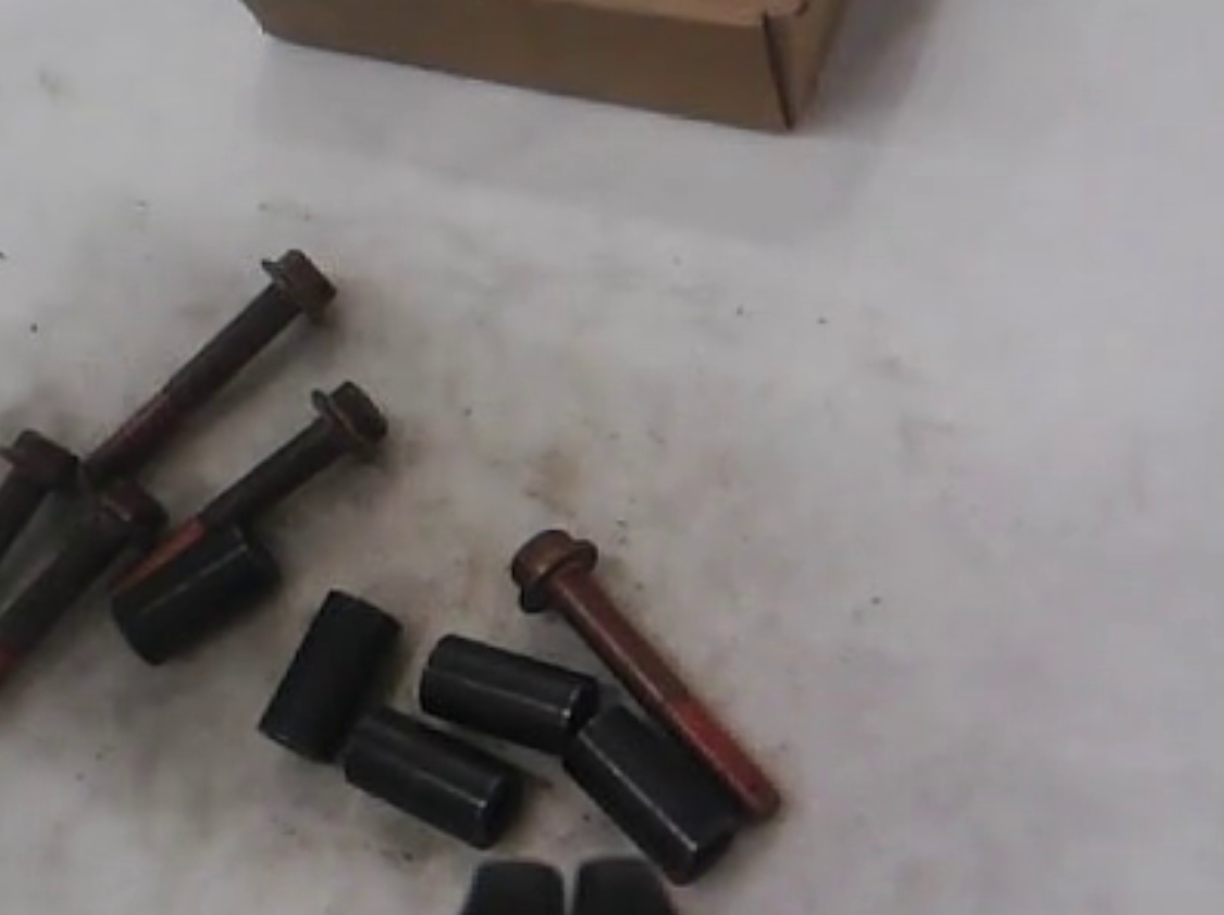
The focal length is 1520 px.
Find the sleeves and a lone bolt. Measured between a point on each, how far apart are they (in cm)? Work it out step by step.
Sleeves: at (427, 728), depth ≈ 31.3 cm
Lone bolt: at (642, 663), depth ≈ 30.6 cm
Offset in the image plane ≈ 4.6 cm
Depth offset = 31.3 - 30.6 = 0.7 cm
Straight-line distance = √(offset in the image plane² + depth offset²) = √(4.6² + 0.7²) = 4.7 cm
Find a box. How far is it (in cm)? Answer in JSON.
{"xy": [504, 20], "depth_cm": 35.5}
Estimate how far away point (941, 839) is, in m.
0.289
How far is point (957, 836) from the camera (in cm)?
28.9
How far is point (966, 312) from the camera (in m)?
0.328
